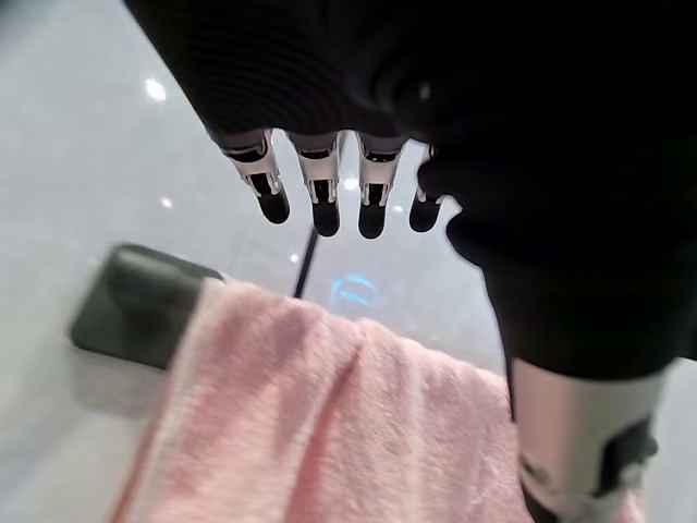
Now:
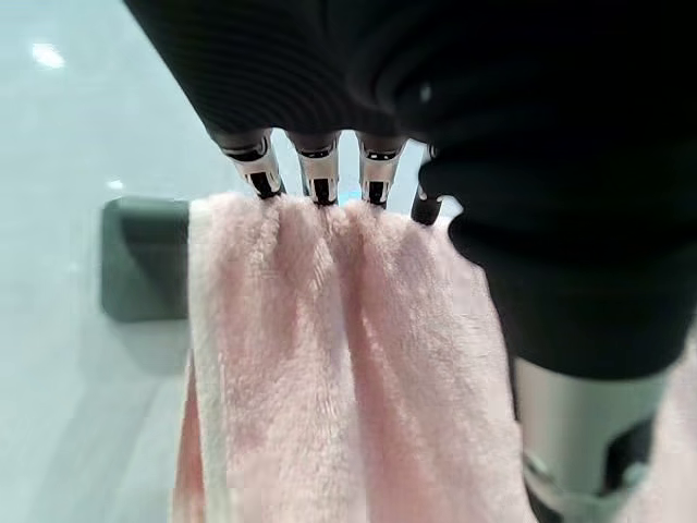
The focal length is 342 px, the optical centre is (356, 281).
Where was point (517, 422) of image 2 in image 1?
on the gripper
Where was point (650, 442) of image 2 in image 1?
on the gripper
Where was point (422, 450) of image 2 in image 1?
out of view
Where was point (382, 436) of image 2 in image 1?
out of view
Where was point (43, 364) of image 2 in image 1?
out of view
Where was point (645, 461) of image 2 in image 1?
on the gripper
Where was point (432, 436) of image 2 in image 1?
out of view
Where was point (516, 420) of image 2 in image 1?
on the gripper
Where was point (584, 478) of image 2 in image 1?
on the gripper
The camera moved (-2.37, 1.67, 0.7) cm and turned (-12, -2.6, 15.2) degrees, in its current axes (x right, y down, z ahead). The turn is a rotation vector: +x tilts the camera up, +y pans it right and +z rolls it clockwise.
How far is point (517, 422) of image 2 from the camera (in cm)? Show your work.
In image 1: it moves with the camera, so can't triangulate
Depth ~ 8.5 cm
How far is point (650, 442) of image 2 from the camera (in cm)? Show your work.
In image 1: it moves with the camera, so can't triangulate
Depth ~ 7.1 cm
